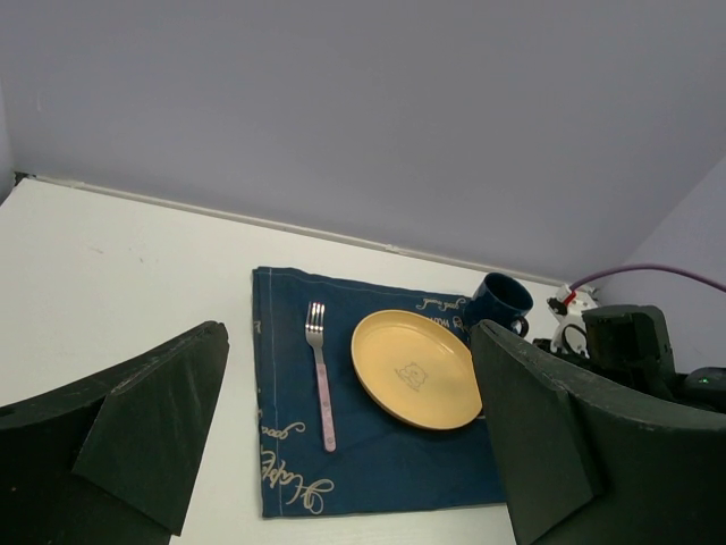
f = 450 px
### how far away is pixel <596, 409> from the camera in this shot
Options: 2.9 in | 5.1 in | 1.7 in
2.9 in

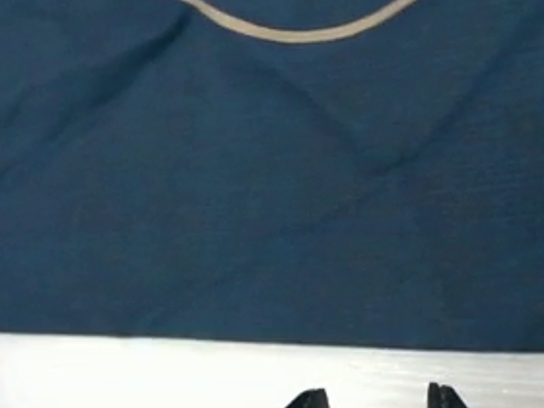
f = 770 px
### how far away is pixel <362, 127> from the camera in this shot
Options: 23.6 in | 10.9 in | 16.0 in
10.9 in

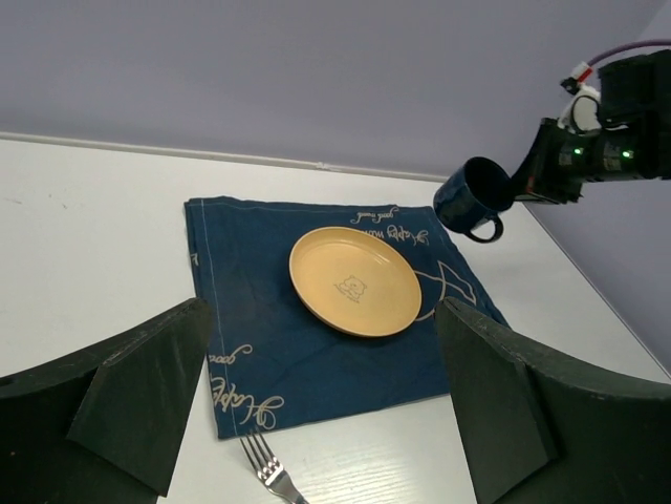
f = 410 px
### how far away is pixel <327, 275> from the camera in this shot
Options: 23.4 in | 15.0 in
23.4 in

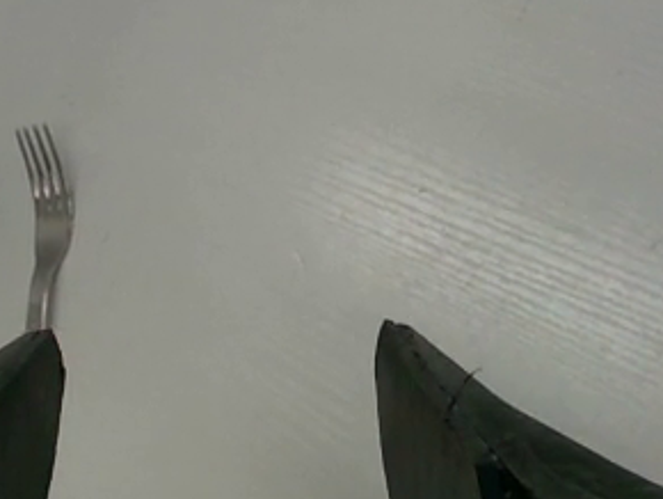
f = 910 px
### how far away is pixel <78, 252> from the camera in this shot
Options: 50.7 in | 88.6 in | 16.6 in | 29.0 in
16.6 in

